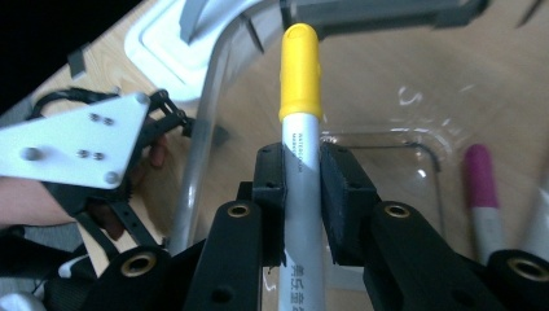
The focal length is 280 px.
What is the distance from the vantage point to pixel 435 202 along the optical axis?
0.21 m

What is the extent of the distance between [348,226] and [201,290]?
1.74 inches

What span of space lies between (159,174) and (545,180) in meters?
0.32

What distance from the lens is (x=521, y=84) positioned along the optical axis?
223 millimetres

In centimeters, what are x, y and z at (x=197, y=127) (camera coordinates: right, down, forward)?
(-3.4, -1.2, 12.6)

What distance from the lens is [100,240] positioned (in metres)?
0.20

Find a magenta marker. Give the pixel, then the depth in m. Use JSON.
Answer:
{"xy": [483, 188], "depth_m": 0.191}

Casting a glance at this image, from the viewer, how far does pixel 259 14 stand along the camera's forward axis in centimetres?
15.1

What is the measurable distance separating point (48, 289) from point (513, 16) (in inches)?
21.26

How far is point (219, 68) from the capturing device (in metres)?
0.14

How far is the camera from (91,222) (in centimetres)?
19.6

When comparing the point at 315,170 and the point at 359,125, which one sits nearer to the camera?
the point at 315,170

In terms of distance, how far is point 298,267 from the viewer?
3.38 inches

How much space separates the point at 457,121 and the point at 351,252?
20.1 cm

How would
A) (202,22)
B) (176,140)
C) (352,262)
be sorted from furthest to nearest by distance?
(202,22)
(176,140)
(352,262)

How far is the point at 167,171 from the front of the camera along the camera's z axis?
280 millimetres

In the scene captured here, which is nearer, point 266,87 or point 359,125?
point 359,125

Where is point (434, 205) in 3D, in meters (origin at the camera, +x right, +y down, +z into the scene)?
(0.120, 0.037, 0.209)
